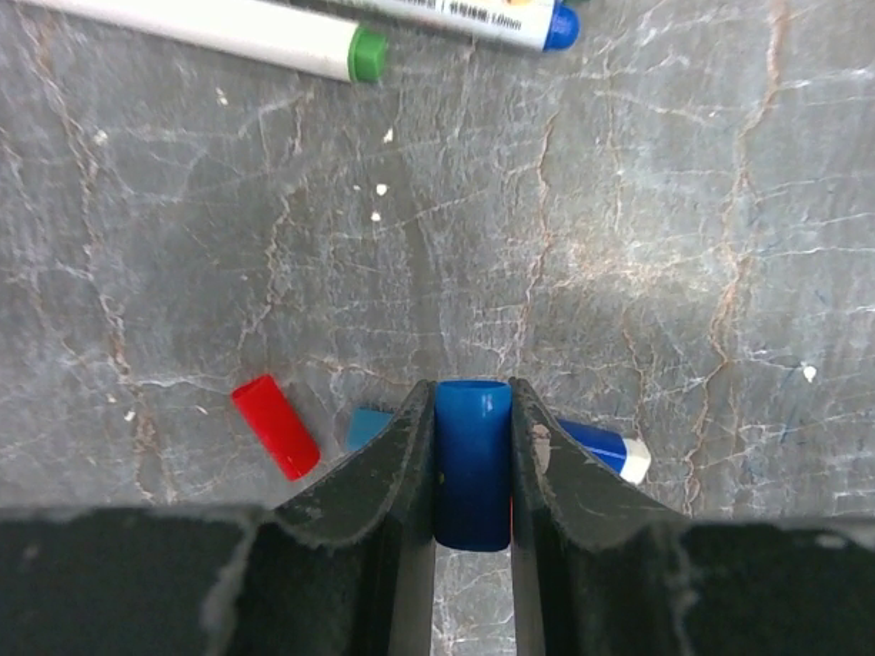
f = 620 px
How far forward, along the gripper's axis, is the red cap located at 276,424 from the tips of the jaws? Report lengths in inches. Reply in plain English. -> The forward distance from the fingertips along the approach axis to the red cap located at 276,424 is 0.3 inches.
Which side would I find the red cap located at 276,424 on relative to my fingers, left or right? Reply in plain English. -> The red cap located at 276,424 lies to the gripper's left.
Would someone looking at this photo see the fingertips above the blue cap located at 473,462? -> Yes.
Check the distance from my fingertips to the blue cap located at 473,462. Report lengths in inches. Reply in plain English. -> Right now, the blue cap located at 473,462 is 1.4 inches from the gripper tips.
